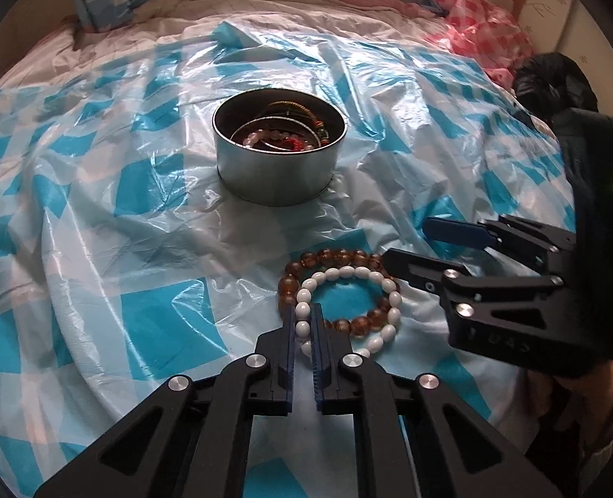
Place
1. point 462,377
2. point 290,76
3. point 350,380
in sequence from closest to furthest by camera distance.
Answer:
point 350,380, point 462,377, point 290,76

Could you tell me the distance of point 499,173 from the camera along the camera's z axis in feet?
0.743

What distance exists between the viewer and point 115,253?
127 mm

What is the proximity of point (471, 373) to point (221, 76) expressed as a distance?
401 millimetres

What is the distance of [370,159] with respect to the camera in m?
0.190

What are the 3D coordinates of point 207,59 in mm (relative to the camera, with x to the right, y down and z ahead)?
(-161, -314, 301)

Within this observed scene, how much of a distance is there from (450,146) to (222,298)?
0.259m

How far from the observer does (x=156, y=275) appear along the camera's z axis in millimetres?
130

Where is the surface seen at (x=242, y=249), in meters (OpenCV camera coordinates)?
(-0.039, 0.000, 0.153)

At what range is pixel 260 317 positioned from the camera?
13.0cm

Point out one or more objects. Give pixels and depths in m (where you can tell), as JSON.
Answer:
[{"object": "white bead bracelet", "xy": [347, 305]}, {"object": "round tin", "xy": [280, 155], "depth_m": 0.140}, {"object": "amber bead bracelet", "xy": [333, 258]}, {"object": "blue-checked plastic sheet", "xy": [145, 227], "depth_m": 0.137}]

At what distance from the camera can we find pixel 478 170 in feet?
0.682

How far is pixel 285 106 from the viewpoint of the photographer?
186 millimetres

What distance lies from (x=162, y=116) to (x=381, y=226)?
0.239 metres

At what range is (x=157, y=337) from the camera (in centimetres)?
11.0

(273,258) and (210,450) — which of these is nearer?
(210,450)

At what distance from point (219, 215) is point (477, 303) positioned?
0.157 metres

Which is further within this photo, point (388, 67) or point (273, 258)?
point (388, 67)
